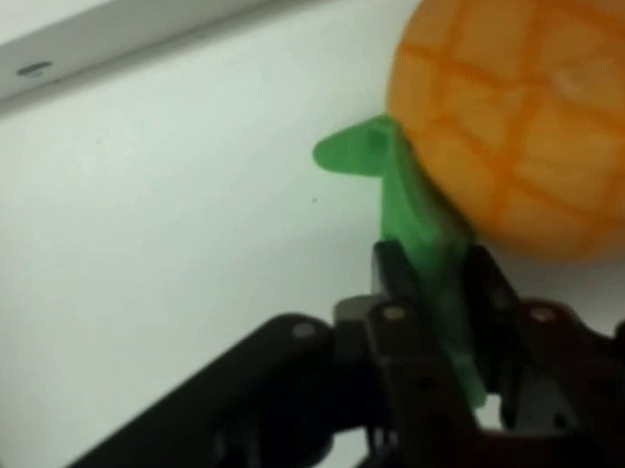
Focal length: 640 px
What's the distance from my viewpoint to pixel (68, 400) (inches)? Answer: about 11 inches
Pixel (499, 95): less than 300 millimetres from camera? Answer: yes
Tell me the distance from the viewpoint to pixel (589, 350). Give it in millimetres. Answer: about 111 millimetres
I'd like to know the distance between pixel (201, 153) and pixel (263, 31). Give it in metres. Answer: about 0.05 metres
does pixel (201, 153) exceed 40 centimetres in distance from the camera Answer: no
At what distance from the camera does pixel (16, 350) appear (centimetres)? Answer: about 27 centimetres
